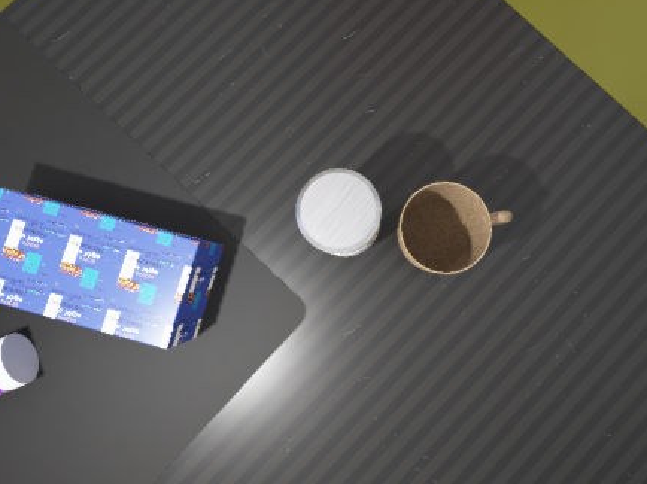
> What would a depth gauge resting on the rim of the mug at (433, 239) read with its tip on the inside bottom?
91 millimetres
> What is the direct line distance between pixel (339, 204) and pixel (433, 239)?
148 millimetres
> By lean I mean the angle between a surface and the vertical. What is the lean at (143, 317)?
90°
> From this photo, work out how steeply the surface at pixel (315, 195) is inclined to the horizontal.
1°
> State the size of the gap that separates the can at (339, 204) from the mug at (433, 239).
16 millimetres
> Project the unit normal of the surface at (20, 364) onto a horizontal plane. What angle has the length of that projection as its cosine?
0°
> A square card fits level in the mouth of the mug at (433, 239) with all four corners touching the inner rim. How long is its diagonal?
73 millimetres
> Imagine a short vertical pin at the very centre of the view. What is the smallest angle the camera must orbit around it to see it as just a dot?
6°
